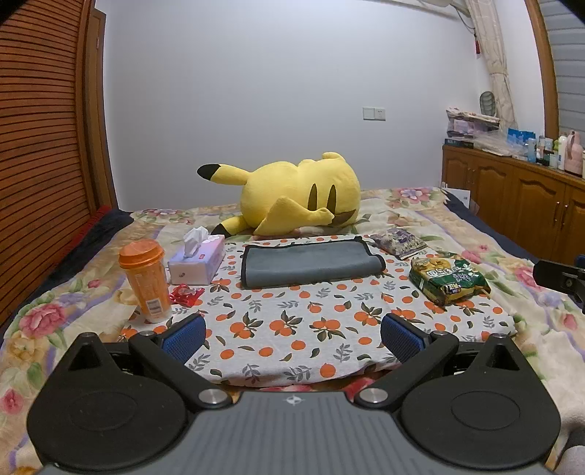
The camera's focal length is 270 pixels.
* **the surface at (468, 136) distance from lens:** 153.4 centimeters
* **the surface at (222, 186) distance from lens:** 185.2 centimeters
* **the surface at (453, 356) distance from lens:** 8.3 centimeters
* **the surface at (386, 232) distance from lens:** 69.9 centimeters
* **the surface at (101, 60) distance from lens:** 125.4 centimeters
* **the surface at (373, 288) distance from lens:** 51.8 centimeters
